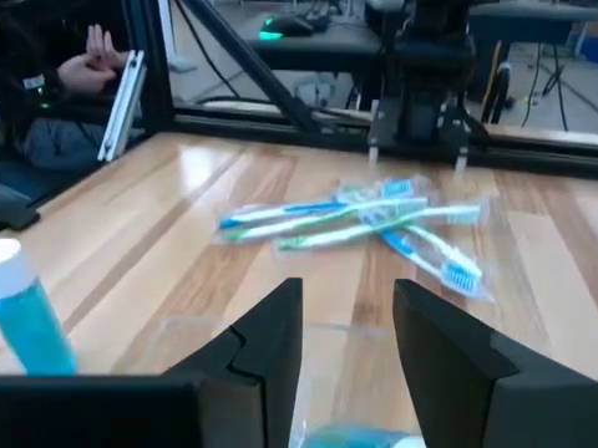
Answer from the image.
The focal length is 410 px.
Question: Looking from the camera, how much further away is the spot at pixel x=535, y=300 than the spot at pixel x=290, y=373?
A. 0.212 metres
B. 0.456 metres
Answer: A. 0.212 metres

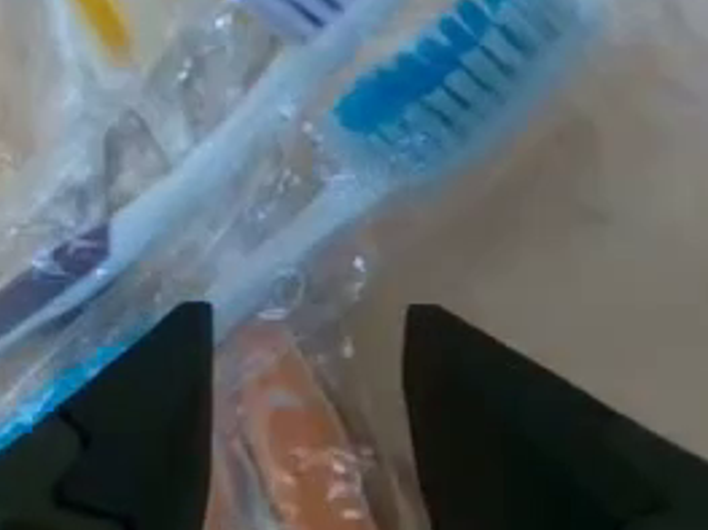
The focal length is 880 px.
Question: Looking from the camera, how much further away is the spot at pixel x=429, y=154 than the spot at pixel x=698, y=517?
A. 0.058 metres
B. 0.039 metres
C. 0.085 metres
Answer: A. 0.058 metres

